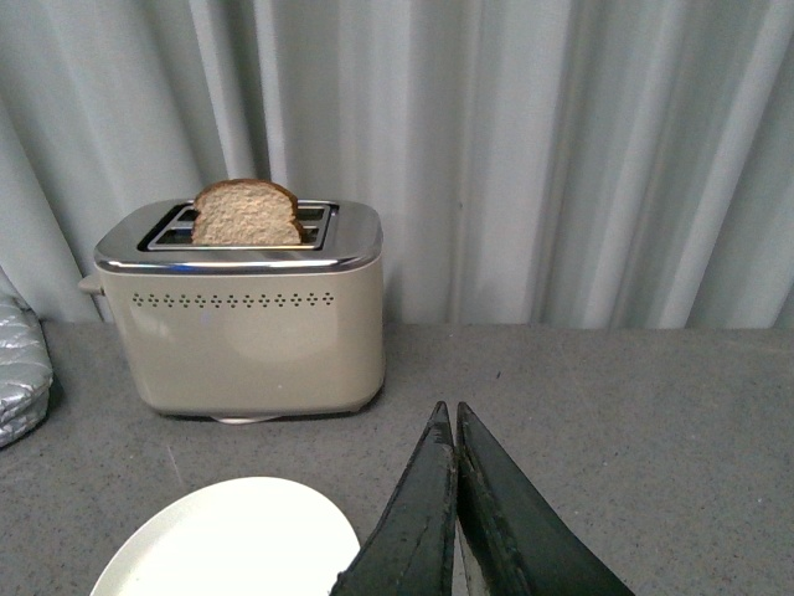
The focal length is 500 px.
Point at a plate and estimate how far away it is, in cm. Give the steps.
Pixel: (243, 537)
Edges: (133, 536), (355, 536)
Apparent size = 355 - 133 = 222 px
Actual size ≈ 16.6 cm
Distance from the camera = focal length · actual size / apparent size = 500 · 16.6 / 222 = 37.4 cm
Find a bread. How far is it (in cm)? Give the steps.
Pixel: (243, 211)
Edges: (197, 212), (295, 212)
Apparent size = 295 - 197 = 98 px
Actual size ≈ 9.0 cm
Distance from the camera = focal length · actual size / apparent size = 500 · 9.0 / 98 = 45.9 cm
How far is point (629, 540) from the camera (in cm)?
39.0
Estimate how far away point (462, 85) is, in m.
0.560
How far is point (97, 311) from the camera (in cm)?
66.6
